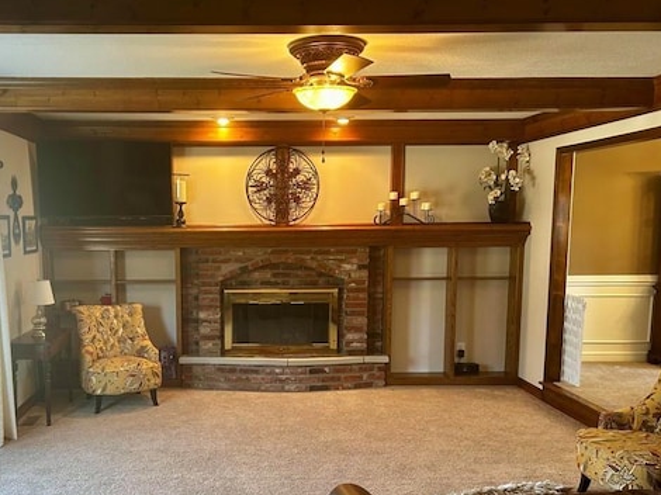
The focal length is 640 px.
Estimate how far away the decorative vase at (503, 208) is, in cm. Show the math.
Edges: (505, 194), (505, 223)
Real size ≈ 27.8 cm
Size in the image = 223 − 194 = 29 px
Depth = focal length × real size ÷ size in the image = 640 × 27.8 ÷ 29 = 613.5 cm
